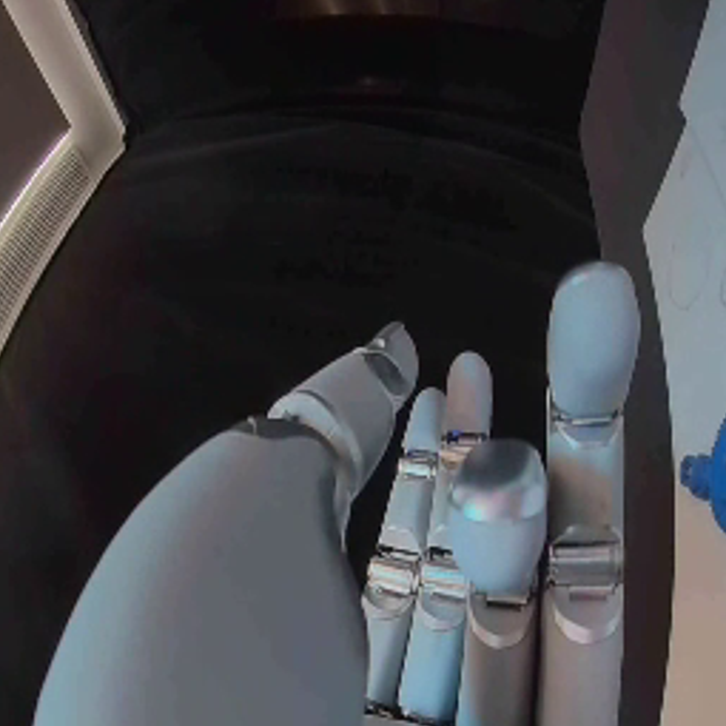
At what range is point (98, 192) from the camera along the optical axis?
1.349 m

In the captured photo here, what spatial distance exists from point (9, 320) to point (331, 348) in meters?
1.225

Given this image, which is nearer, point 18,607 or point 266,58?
point 18,607

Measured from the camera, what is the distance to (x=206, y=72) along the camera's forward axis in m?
1.294

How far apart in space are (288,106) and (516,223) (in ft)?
2.834

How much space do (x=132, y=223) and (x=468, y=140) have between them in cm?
106.1

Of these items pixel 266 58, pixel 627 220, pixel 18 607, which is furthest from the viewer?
pixel 266 58

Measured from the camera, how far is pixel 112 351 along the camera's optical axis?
2.905 feet

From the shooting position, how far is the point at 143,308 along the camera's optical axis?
937 millimetres

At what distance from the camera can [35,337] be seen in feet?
3.257

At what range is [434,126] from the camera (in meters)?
1.132

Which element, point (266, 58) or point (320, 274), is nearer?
point (320, 274)

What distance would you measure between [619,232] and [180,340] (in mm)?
854

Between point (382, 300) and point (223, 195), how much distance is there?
2.005 feet

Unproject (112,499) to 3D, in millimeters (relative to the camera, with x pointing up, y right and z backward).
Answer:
(-207, -528, -683)

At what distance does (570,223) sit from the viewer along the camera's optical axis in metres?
0.904

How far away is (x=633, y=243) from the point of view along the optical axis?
1.222 feet

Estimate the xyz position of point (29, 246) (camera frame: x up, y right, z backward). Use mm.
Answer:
(445, -1226, -1140)

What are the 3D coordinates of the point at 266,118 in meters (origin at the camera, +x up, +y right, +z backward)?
(0.711, -0.318, -1.293)

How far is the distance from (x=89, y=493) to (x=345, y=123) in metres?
1.108

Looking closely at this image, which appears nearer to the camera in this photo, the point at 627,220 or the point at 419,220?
the point at 627,220

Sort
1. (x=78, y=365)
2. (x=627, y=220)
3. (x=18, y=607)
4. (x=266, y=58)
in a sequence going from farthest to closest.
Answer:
(x=266, y=58) → (x=78, y=365) → (x=18, y=607) → (x=627, y=220)

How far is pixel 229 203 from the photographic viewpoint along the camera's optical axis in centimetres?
107.7
